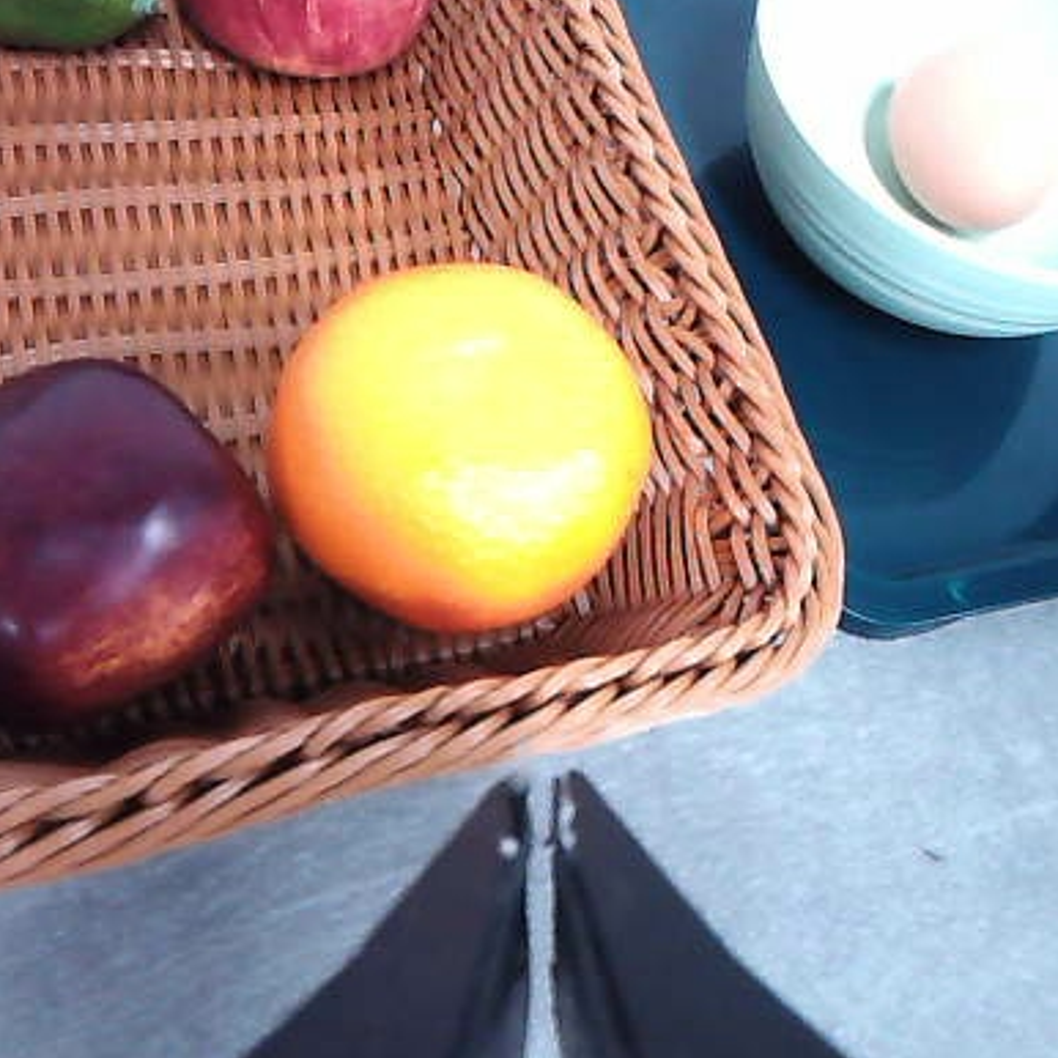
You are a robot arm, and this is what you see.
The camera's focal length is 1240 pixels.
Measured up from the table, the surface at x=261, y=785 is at 0.064 meters.
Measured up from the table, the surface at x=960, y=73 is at 0.028 meters.
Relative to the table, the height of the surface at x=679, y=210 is 0.065 meters.
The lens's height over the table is 0.268 meters.
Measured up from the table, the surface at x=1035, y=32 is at 0.035 meters.
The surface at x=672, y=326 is 0.056 meters above the table.
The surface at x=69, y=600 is 0.065 meters above the table.
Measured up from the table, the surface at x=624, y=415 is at 0.070 meters.
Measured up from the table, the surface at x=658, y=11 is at 0.000 meters.
